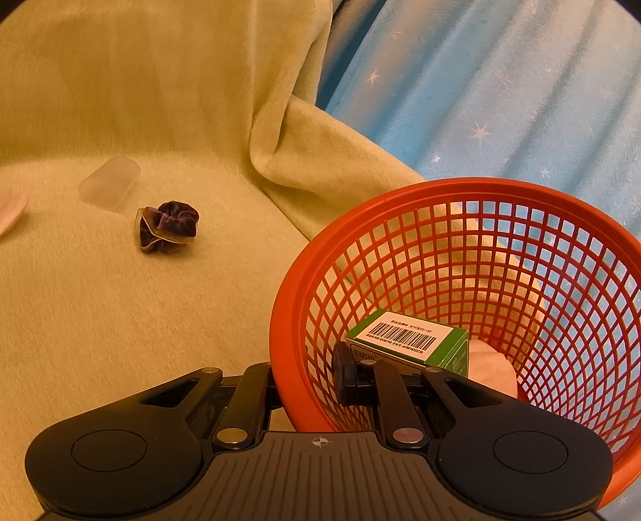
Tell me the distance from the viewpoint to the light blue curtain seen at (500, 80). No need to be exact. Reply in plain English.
Estimated at 34 cm.
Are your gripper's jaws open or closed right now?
Open
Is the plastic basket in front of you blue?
No, it's orange-red.
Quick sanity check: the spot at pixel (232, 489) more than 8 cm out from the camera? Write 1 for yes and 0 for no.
0
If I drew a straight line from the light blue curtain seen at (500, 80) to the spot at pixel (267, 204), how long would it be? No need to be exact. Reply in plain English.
roughly 44 cm
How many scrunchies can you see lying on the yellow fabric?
There is one scrunchie on the yellow fabric.
